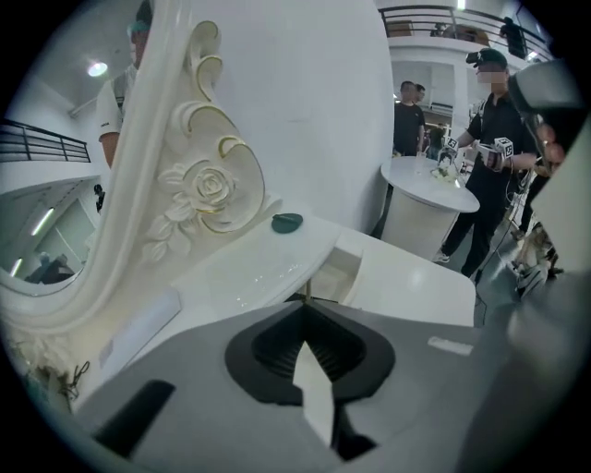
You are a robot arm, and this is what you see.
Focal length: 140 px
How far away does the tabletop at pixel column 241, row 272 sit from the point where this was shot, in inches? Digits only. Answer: 6.7
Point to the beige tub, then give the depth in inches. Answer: not visible
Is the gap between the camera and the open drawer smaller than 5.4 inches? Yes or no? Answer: no
